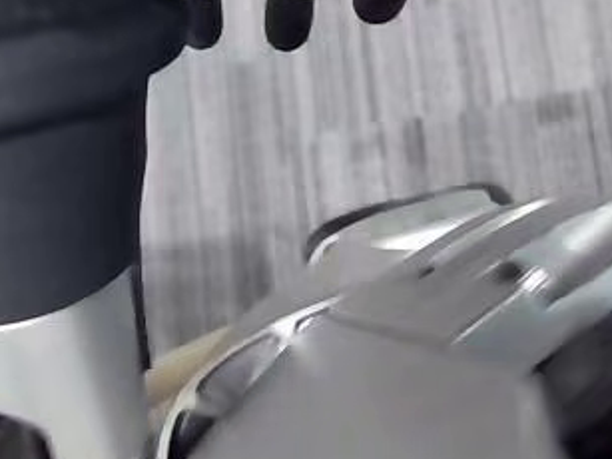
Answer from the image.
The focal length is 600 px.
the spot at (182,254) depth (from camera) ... 64.3 centimeters
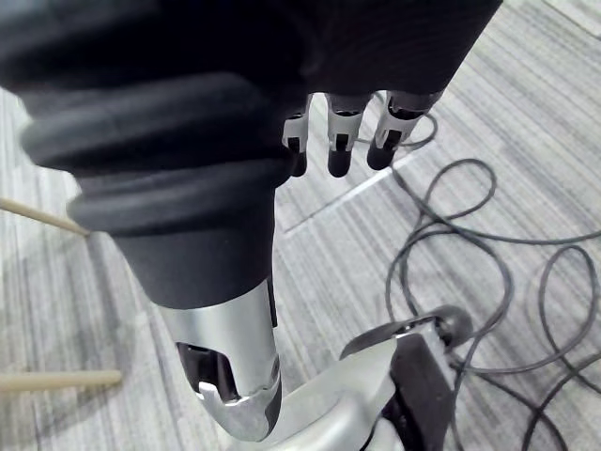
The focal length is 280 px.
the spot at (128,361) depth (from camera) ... 56.7 centimeters
